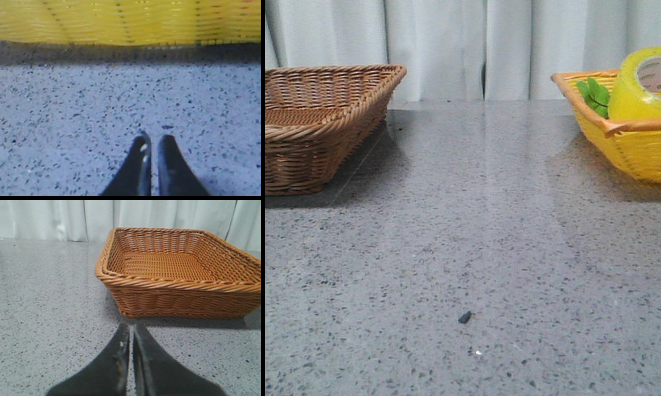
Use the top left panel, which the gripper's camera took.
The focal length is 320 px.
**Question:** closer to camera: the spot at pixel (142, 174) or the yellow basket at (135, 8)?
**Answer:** The spot at pixel (142, 174)

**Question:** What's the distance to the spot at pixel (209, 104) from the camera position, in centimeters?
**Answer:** 18.4 cm

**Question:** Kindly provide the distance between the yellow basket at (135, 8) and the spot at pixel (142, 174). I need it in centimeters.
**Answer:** 11.8 cm

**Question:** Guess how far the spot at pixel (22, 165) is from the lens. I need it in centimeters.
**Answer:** 17.4 cm

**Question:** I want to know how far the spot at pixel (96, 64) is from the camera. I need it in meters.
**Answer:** 0.228 m

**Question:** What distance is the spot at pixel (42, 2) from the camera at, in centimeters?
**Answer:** 18.6 cm

